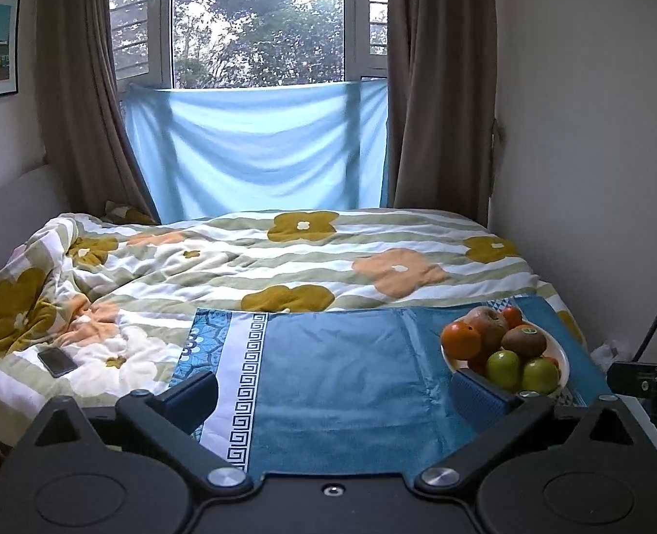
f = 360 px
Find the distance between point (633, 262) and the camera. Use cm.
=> About 78.8 centimeters.
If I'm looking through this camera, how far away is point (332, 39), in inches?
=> The camera is 59.9 inches from point (332, 39).
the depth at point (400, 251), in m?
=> Roughly 1.242 meters from the viewpoint.
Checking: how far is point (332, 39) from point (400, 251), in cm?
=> I get 112.2 centimeters.
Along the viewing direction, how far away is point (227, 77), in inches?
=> About 61.0 inches.
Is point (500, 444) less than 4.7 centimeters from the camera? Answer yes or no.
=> no
